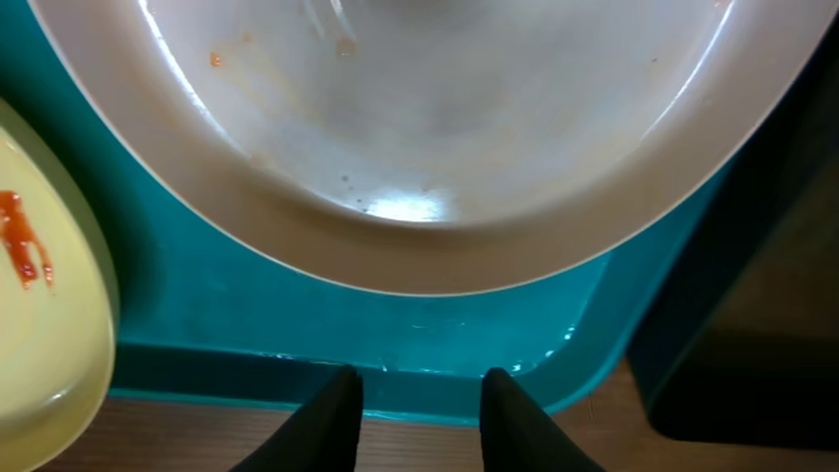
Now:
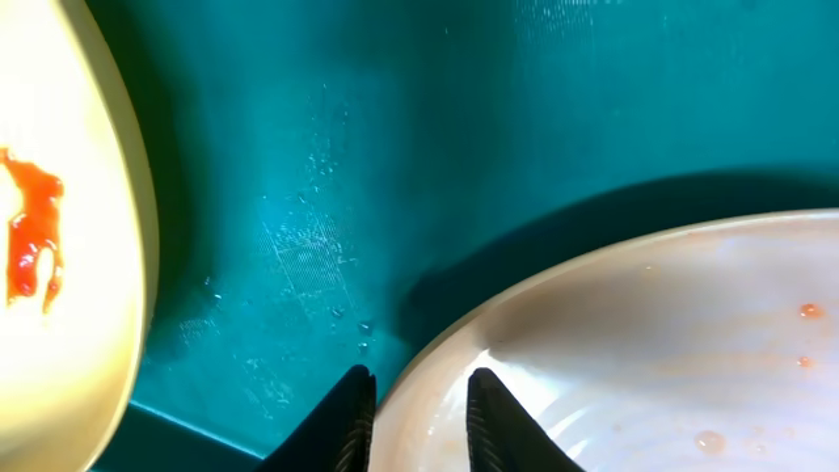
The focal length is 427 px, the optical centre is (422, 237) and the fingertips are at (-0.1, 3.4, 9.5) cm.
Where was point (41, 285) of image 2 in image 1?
[38, 269]
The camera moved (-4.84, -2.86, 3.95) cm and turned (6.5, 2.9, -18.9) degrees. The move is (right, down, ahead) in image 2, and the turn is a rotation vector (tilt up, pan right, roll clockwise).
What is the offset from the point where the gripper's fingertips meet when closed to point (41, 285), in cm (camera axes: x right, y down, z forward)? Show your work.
Match in image 1: (38, 269)
Lens distortion: small
Without the rotation = (38, 269) rotated by (-6.5, -2.9, 18.9) degrees = (1, 183)
Shift in y = 183 - 285 = -102 px
Pixels from centre = 183 - 237 = -54 px
Depth = (focal length * move down - pixels from centre * move ahead) / shift = (427 * (-2.86) - (-54) * 3.95) / (-102) = (-1221.22 - (-213.3)) / (-102) = -1007.92 / (-102) = 9.9 cm
Right of the camera ~ -9.0 cm
Down from the camera ~ 1.1 cm
From the fingertips = (right, down, depth) - fingertips = (-9.0, 1.1, 9.9) - (-0.1, 3.4, 9.5) = (-8.9, -2.3, 0.4) cm
Between the fingers? no
